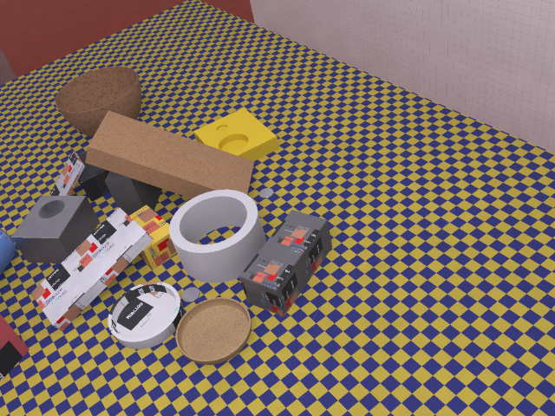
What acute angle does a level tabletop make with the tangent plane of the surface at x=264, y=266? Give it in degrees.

0

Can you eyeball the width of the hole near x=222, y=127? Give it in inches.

0.6

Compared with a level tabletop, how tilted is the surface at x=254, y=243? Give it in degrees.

90

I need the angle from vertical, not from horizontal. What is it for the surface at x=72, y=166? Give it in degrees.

50

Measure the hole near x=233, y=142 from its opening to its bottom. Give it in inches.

0.4

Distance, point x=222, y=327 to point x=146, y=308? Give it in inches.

3.6

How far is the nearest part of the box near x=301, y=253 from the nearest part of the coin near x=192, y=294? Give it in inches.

2.2

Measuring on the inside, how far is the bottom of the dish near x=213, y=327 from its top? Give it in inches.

0.3

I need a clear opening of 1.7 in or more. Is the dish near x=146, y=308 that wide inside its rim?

yes

